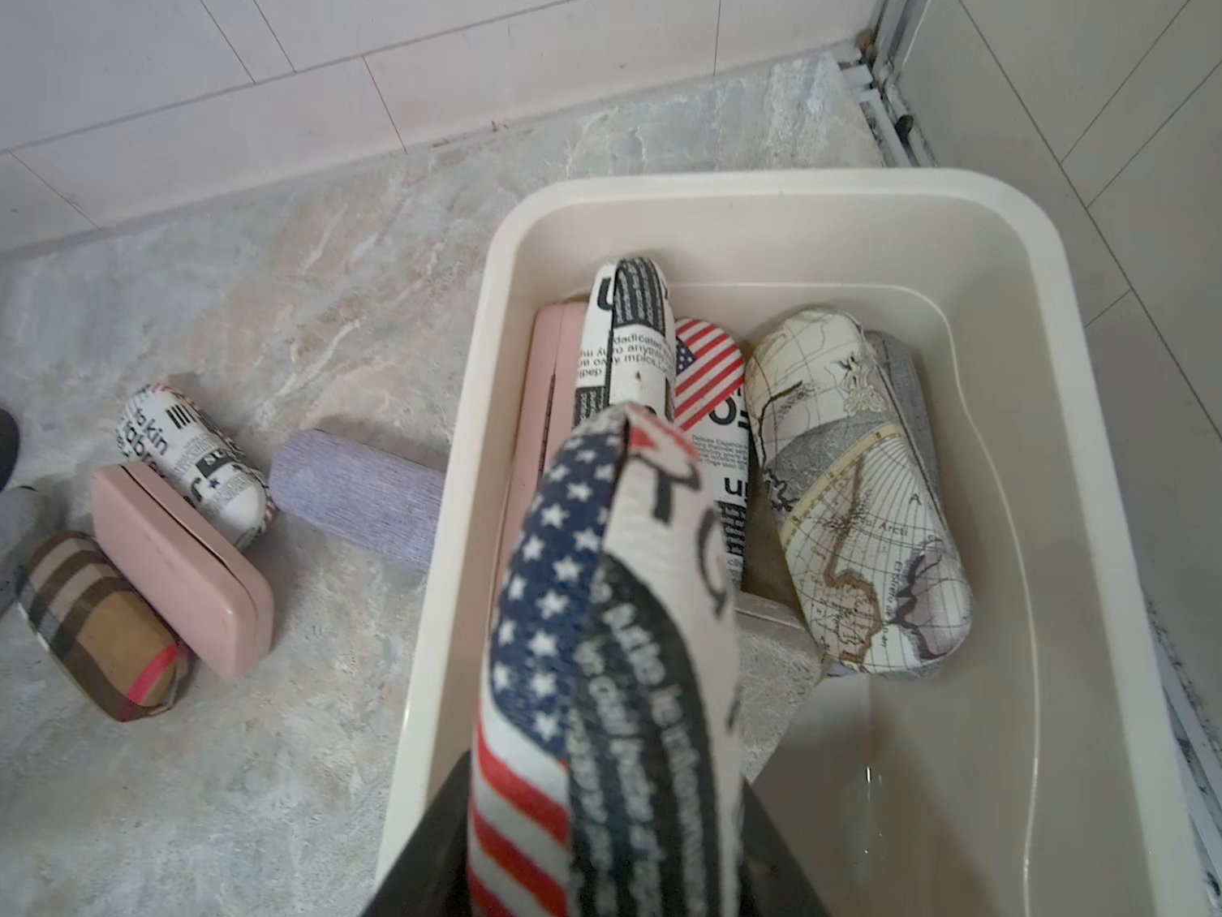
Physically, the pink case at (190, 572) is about 0.169 m in length.
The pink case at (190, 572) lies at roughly 0.345 m from the camera.
